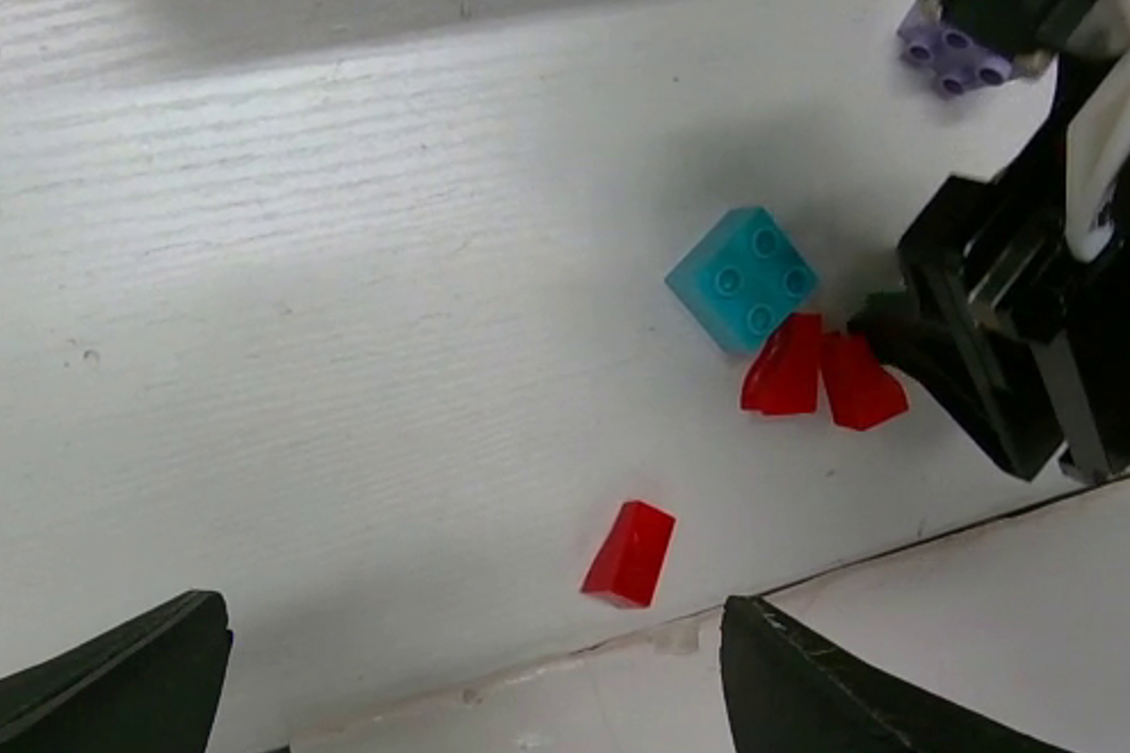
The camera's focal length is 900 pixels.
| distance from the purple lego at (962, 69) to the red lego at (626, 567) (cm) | 19 |
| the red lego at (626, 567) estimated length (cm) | 3 |
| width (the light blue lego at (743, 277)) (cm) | 4 |
